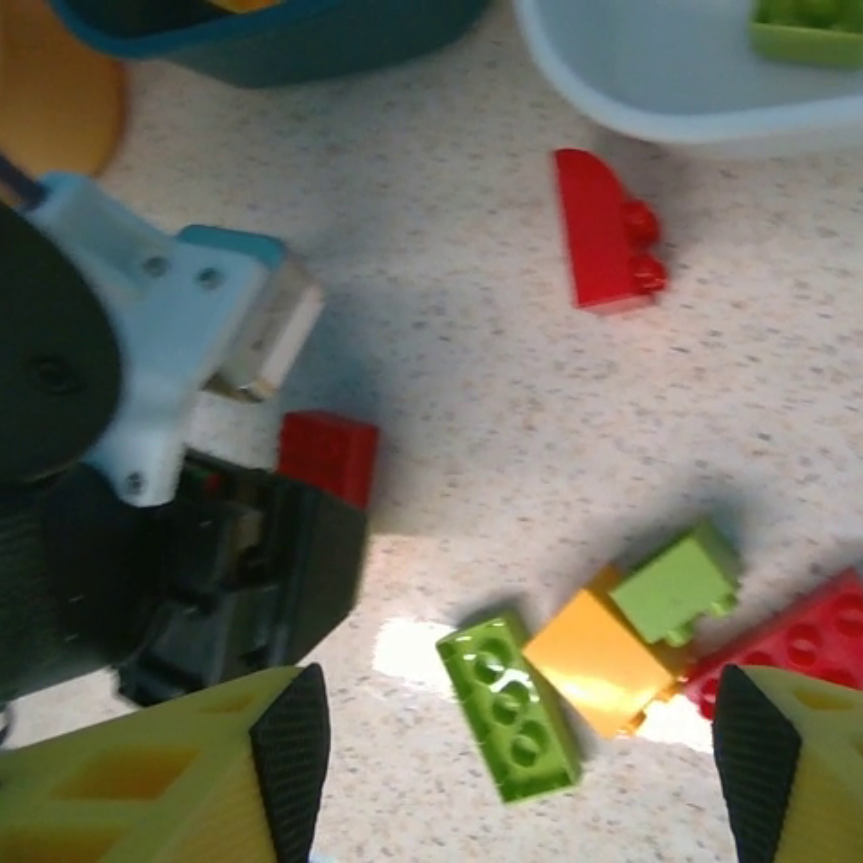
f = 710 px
the white container at (660, 71) from fingertips, gripper axes:
4.5 cm to the right / 7.9 cm up / 18.1 cm forward
the green square lego at (516, 720) depth along approach from the jaw tips:
11.1 cm
